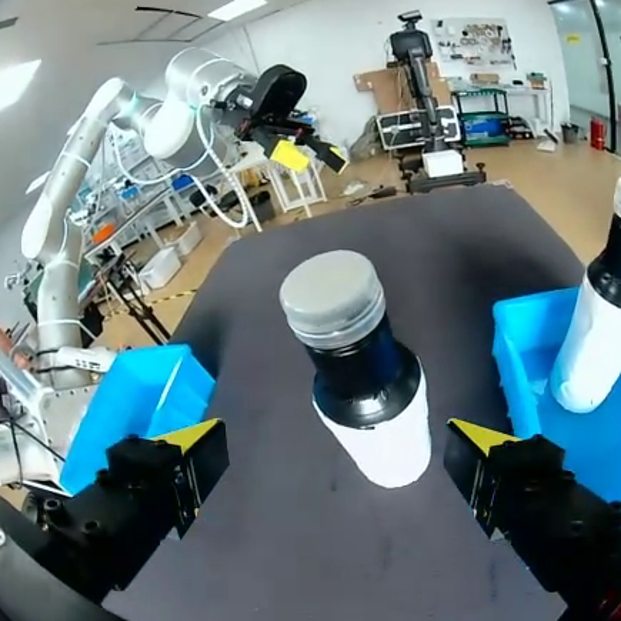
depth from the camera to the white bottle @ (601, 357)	16.2cm
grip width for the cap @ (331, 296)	3.7cm
